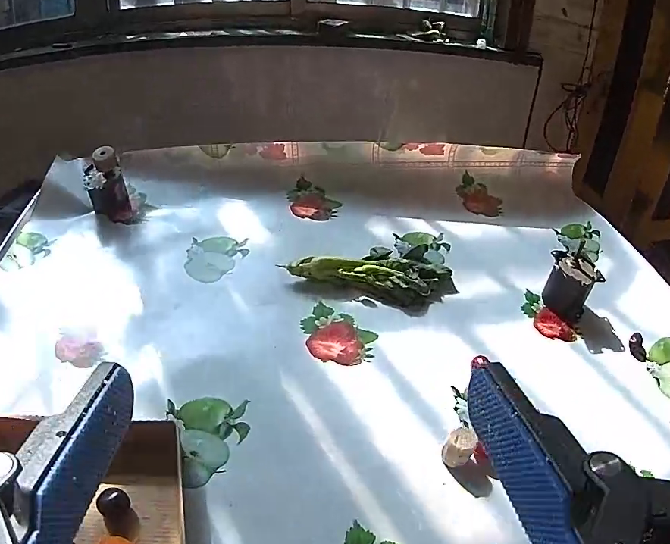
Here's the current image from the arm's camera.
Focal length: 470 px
- Am I right that pixel 11,105 is closer to the camera than the dark plum at pixel 114,501, or not? Reply YES or NO.
= NO.
- Pixel 520,143 and the shallow cardboard tray at pixel 167,523: which of them is farther from the lens?
= pixel 520,143
- Would pixel 487,19 be more than 200 centimeters from the camera in this shot? Reply YES or NO.
= NO.
- Would pixel 237,123 be farther from the viewpoint than pixel 471,309? Reply YES or NO.
= YES.
- Which of the two, pixel 493,375 or pixel 627,273, is further from the camera?
= pixel 627,273
